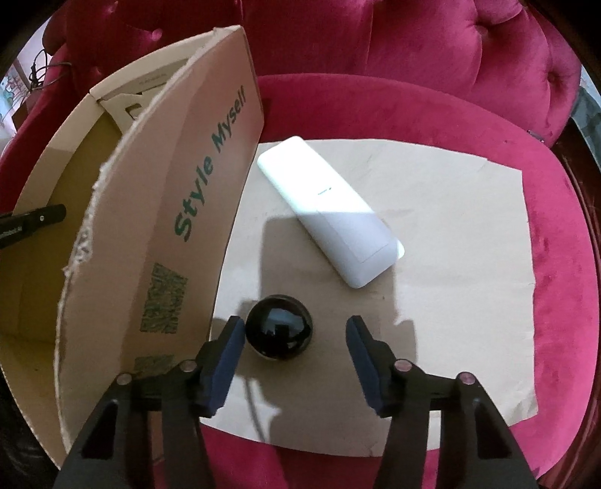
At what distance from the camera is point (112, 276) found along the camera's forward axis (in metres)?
0.066

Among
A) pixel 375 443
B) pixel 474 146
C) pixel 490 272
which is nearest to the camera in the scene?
pixel 375 443

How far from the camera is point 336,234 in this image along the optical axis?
0.148 metres

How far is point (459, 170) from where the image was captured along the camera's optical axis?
16.3 cm

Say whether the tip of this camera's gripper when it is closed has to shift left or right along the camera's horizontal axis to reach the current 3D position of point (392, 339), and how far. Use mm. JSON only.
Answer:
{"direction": "right", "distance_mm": 63}

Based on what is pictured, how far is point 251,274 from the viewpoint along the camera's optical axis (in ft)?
0.539

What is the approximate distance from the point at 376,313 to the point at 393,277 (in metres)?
0.028

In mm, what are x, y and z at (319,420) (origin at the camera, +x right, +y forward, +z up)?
(15, 125, -105)

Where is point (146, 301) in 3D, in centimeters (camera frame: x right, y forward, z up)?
(-6.7, 8.6, -1.8)

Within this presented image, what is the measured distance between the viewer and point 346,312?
0.488ft

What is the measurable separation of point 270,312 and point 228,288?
0.056 meters

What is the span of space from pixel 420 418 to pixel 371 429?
0.099 metres

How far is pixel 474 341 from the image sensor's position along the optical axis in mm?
129

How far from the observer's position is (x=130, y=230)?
7.4 cm

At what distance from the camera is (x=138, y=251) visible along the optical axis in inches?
3.14

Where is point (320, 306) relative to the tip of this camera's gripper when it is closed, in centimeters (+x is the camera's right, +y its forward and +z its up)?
(1.4, 2.3, 0.6)

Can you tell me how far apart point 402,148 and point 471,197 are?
0.077 metres

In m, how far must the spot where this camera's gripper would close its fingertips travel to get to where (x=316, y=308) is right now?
0.026

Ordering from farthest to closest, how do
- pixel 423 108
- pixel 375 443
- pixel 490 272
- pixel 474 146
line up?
pixel 423 108 > pixel 474 146 > pixel 490 272 > pixel 375 443

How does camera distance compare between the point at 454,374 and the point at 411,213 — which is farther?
the point at 411,213

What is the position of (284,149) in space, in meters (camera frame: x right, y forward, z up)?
(-0.011, 0.179, 0.094)

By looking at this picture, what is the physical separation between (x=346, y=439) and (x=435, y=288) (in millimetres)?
124

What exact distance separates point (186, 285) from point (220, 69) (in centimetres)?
13.8

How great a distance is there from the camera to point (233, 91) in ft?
0.419

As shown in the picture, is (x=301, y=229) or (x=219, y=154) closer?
(x=219, y=154)

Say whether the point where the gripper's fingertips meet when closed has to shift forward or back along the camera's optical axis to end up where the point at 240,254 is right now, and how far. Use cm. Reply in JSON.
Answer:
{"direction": "forward", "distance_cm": 4.1}

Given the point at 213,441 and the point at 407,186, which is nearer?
the point at 213,441
